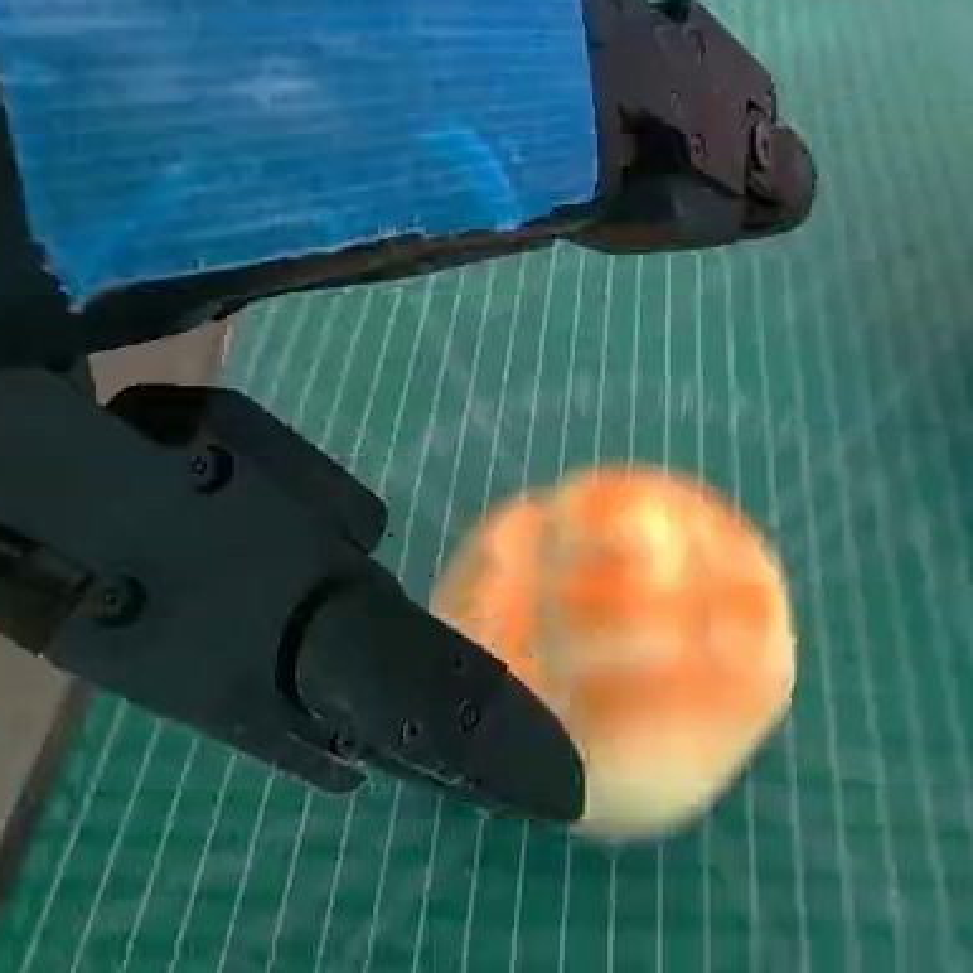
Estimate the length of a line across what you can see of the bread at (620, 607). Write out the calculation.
Real size ≈ 7.0 cm
Opposite edges: (545, 493), (732, 777)
Apparent size = √((732 − 545)² + (777 − 493)²) = 340 px
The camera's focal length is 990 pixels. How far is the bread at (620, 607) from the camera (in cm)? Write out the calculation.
Distance from the camera = focal length × real size ÷ apparent size = 990 × 7.0 ÷ 340 = 20.4 cm
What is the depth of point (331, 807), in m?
0.22
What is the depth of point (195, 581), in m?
0.08
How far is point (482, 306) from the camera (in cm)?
31.8
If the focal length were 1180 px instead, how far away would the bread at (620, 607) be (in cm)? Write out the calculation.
Distance from the camera = focal length × real size ÷ apparent size = 1180 × 7.0 ÷ 340 = 24.3 cm
